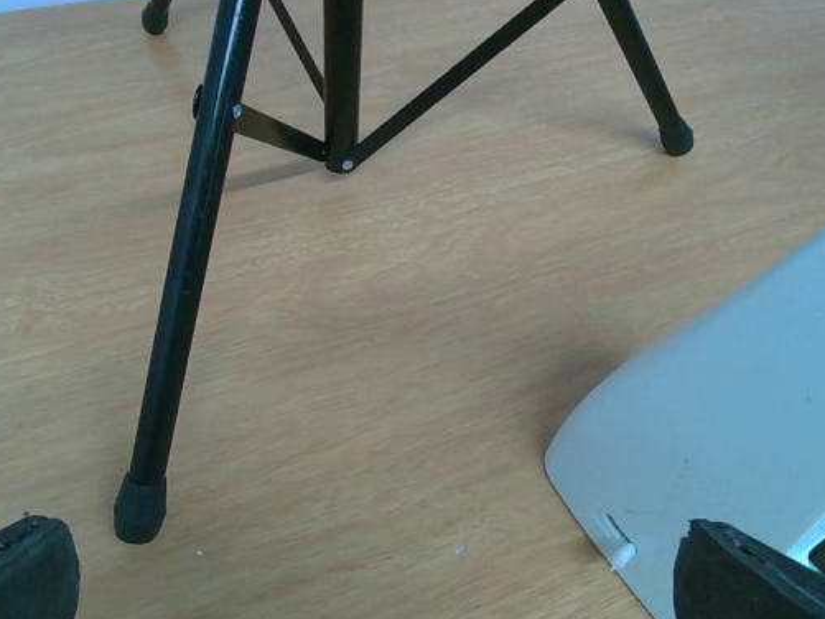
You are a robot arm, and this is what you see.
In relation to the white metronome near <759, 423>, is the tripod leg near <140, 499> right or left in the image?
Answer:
left
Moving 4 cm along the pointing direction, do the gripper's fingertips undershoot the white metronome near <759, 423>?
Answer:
yes
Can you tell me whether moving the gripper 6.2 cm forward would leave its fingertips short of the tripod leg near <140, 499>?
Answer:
yes
